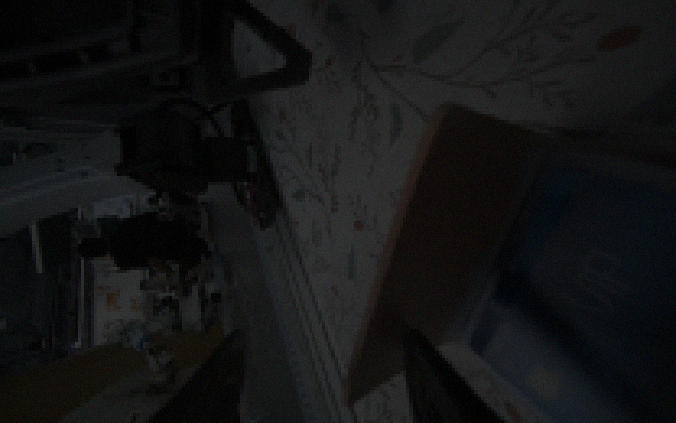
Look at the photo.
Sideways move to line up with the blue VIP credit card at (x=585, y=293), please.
right: 9.4 cm

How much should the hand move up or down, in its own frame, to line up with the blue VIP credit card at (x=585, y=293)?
up: 2.3 cm

